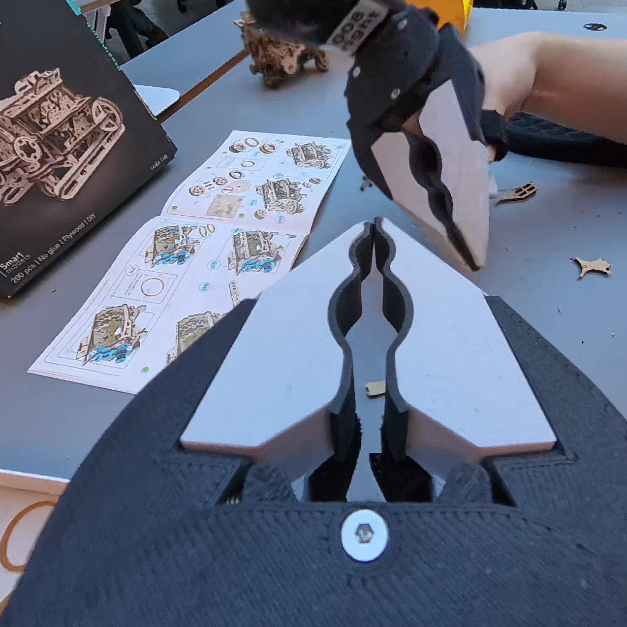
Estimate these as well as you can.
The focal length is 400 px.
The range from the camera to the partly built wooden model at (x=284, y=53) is 48.0 cm.
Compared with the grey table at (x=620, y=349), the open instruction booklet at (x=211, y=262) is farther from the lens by 9.6 cm.
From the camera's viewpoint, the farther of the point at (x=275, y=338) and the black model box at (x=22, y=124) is the black model box at (x=22, y=124).
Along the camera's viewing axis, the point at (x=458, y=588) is 4.8 cm out.
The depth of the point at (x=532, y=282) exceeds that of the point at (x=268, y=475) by 20.2 cm.
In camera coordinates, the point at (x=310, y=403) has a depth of 7.5 cm.
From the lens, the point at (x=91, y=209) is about 35.8 cm away.
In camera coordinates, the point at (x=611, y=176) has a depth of 31.7 cm.
